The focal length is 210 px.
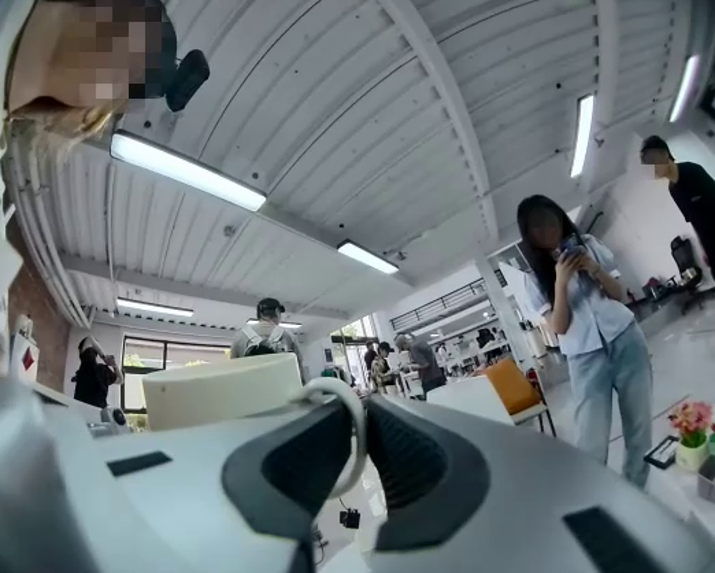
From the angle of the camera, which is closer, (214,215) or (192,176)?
(192,176)

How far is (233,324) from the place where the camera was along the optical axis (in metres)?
4.416

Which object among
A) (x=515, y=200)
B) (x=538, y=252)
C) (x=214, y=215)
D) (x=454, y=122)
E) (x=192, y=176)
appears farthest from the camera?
(x=515, y=200)

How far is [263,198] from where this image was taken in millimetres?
1512

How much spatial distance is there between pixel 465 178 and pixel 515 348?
263.2 cm

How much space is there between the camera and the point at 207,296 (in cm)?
290.7

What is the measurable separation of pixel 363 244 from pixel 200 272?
2465 mm

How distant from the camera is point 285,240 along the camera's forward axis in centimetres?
256.0

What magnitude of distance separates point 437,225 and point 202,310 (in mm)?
4517

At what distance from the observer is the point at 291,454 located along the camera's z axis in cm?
6.3

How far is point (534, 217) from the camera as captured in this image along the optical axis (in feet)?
2.425

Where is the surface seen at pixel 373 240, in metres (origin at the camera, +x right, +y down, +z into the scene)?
(0.232, -0.678, 2.983)

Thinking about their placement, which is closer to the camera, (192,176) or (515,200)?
(192,176)

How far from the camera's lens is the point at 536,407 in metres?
1.196

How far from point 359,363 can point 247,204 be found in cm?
521.9

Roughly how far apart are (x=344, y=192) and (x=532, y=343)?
5550mm

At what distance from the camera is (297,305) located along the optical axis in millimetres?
4243

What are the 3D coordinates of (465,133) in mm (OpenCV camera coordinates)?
(981, -1410, 1515)

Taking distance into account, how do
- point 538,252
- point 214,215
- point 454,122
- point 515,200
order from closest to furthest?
point 538,252 → point 454,122 → point 214,215 → point 515,200

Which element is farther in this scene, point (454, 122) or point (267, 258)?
point (267, 258)

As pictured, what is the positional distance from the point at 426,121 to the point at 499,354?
3945 mm

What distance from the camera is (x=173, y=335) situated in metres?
3.684

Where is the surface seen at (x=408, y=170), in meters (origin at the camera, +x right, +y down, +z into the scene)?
(0.553, -1.257, 2.032)
